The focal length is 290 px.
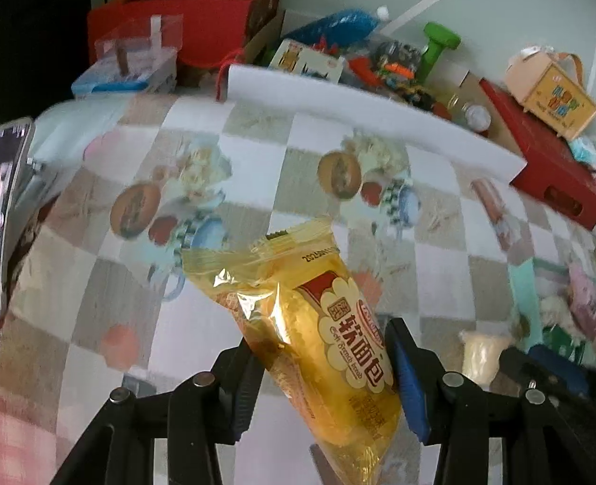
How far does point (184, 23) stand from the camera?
31.0cm

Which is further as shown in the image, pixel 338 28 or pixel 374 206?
pixel 338 28

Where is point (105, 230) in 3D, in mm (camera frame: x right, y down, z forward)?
(-147, -10, 185)

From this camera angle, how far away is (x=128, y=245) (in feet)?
0.609

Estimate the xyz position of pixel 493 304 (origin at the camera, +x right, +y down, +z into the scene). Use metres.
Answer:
(0.178, 0.057, 0.219)

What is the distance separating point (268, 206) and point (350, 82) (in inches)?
12.07

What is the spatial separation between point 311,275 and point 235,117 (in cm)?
21.7

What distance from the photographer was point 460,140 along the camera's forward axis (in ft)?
0.984

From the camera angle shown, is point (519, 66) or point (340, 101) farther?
point (519, 66)

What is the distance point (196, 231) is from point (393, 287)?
152 millimetres

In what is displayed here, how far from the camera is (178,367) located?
6.09 inches

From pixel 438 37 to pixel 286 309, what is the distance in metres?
0.551

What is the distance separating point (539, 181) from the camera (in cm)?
36.2

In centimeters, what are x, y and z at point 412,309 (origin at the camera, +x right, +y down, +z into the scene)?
(8.6, 5.1, 20.3)

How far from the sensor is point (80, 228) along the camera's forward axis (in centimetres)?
17.6

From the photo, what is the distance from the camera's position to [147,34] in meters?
0.315

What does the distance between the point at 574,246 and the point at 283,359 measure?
0.464 meters

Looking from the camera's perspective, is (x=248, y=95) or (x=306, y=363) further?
(x=248, y=95)

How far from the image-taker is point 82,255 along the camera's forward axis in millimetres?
171

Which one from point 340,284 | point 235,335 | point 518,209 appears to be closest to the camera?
point 340,284

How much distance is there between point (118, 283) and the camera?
0.562 feet

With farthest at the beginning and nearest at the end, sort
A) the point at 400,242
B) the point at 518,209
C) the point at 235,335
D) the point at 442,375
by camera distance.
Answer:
1. the point at 518,209
2. the point at 400,242
3. the point at 235,335
4. the point at 442,375

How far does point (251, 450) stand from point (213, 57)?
45.9 centimetres
